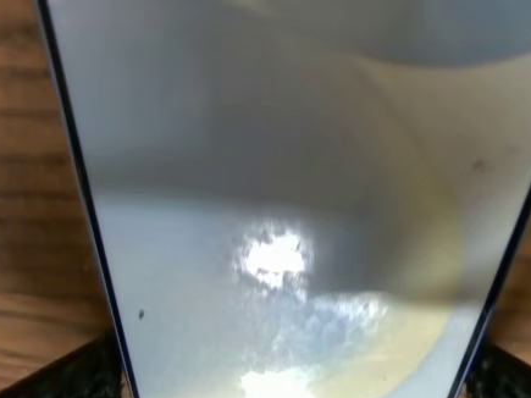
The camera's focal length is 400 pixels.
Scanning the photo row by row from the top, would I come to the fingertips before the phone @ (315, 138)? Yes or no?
No.

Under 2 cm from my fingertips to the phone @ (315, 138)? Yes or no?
No.

